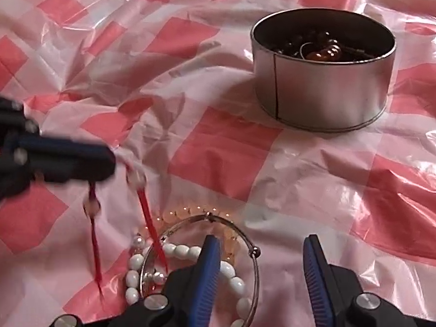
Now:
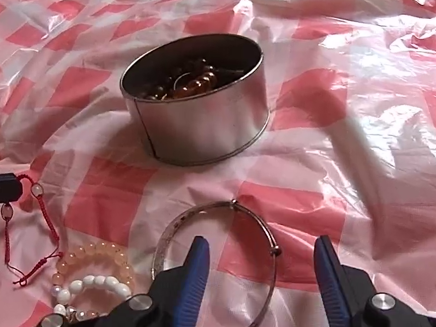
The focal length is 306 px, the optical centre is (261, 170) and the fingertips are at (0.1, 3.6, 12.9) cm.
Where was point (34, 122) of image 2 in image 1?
[129, 65]
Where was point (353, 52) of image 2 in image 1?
out of view
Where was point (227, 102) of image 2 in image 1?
[362, 76]
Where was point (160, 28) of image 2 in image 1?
out of view
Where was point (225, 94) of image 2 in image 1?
[363, 68]
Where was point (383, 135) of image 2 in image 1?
out of view
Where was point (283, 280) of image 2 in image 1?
[407, 252]
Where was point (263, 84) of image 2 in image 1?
[392, 67]
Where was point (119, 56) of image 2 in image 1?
[229, 14]
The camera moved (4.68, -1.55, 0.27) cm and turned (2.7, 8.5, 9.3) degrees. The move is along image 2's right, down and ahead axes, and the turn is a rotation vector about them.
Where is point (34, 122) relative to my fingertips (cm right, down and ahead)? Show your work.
In image 1: (129, 65)
Lens distortion: too large to triangulate
Depth by eye ≈ 23.5 cm
Right of the camera ≈ -22.2 cm
Down from the camera ≈ -4.7 cm
From the fingertips = (right, down, depth) − fingertips = (-22.2, -4.7, 23.5) − (0.1, 3.6, 12.9) = (-22.3, -8.3, 10.6) cm
Between the fingers? no
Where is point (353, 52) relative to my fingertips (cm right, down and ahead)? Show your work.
In image 1: out of view, so can't triangulate
Depth by eye ≈ 24.2 cm
Right of the camera ≈ 8.0 cm
Down from the camera ≈ -10.2 cm
From the fingertips = (right, down, depth) − fingertips = (8.0, -10.2, 24.2) − (0.1, 3.6, 12.9) = (7.9, -13.8, 11.3) cm
Between the fingers? no
